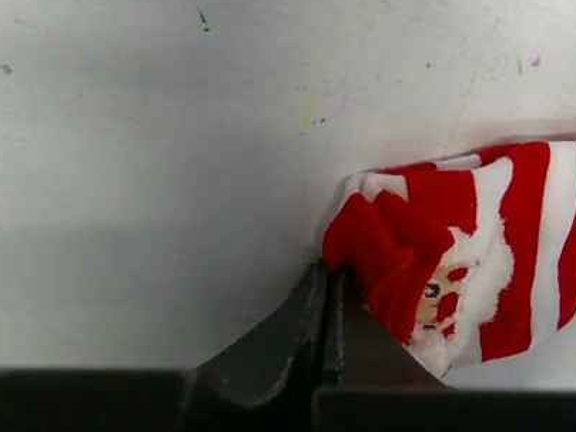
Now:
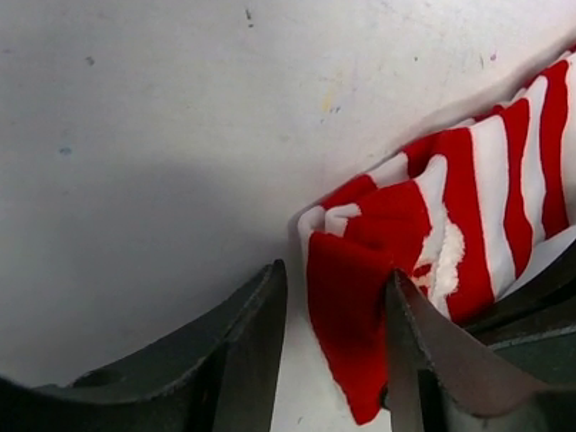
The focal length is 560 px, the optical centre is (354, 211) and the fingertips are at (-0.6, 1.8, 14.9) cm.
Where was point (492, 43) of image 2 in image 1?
[535, 47]
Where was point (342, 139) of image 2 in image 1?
[329, 153]
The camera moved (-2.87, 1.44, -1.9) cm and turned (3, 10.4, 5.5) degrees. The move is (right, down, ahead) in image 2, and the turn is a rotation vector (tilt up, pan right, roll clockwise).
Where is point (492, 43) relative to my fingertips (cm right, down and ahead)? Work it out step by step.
In image 1: (535, 47)
Lens distortion: small
With the camera's turn undone = (535, 47) rotated by (-3, -10.4, -5.5) degrees = (412, 73)
Shift in x = 412 - 492 = -80 px
Pixels from centre = 412 - 354 = 58 px
Depth = (focal length * move right - pixels from centre * move ahead) / shift = (560 * (-2.87) - 58 * (-1.9)) / (-80) = (-1607.2 - (-110.2)) / (-80) = -1497 / (-80) = 18.7 cm
Right of the camera = (x - centre x) * depth / focal length = (492 - 354) * 18.7 / 560 = 4.6 cm
Down from the camera = (y - centre y) * depth / focal length = (43 - 211) * 18.7 / 560 = -5.6 cm
From the fingertips = (right, down, depth) - fingertips = (4.6, -5.6, 18.7) - (-0.6, 1.8, 14.9) = (5.2, -7.4, 3.8) cm
Would the fingertips close on that exact spot? no
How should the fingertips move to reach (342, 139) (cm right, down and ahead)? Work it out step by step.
In image 1: (329, 153)
Lens distortion: small
With the camera's turn undone = (329, 153) rotated by (-3, -10.4, -5.5) degrees = (221, 189)
Shift in x = 221 - 342 = -121 px
Pixels from centre = 221 - 354 = -133 px
Depth = (focal length * move right - pixels from centre * move ahead) / shift = (560 * (-2.87) - (-133) * (-1.9)) / (-121) = (-1607.2 - 252.7) / (-121) = -1859.9 / (-121) = 15.4 cm
Right of the camera = (x - centre x) * depth / focal length = (342 - 354) * 15.4 / 560 = -0.3 cm
Down from the camera = (y - centre y) * depth / focal length = (139 - 211) * 15.4 / 560 = -2.0 cm
From the fingertips = (right, down, depth) - fingertips = (-0.3, -2.0, 15.4) - (-0.6, 1.8, 14.9) = (0.3, -3.8, 0.5) cm
Would the fingertips close on that exact spot? no
